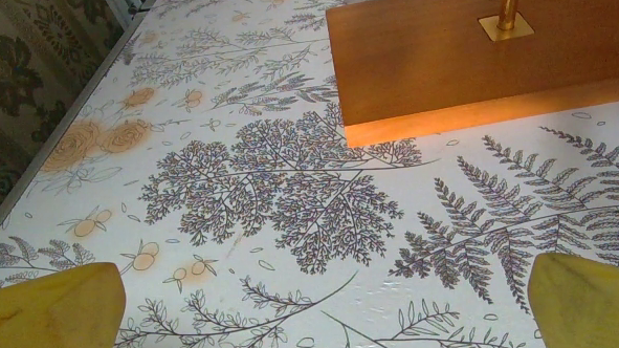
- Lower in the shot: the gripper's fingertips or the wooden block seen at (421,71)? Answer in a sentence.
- The gripper's fingertips are lower in the shot.
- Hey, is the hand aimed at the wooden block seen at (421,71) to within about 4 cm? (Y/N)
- N.
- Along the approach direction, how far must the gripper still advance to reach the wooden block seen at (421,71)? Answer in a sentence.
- The gripper's remaining advance to be level with the wooden block seen at (421,71) is 0.154 m.
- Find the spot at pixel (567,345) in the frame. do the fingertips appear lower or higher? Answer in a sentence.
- In the frame, the fingertips appear higher than the spot at pixel (567,345).
